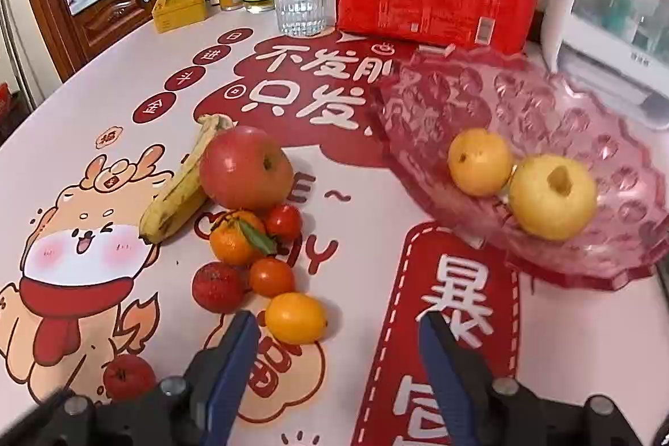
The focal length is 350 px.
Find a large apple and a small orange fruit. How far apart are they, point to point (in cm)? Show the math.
Large apple: at (245, 172), depth: about 23.0 cm
Small orange fruit: at (233, 249), depth: about 22.4 cm
Gap in the image plane: about 5.2 cm
Depth gap = 23.0 - 22.4 = 0.6 cm
Straight-line distance = sqrt(gap in the image plane^2 + depth gap^2) = sqrt(5.2^2 + 0.6^2) = 5.2 cm
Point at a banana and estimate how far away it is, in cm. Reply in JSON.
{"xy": [182, 195], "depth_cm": 24.9}
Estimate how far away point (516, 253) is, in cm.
17.7
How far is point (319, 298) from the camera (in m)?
0.234
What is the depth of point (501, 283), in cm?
23.7
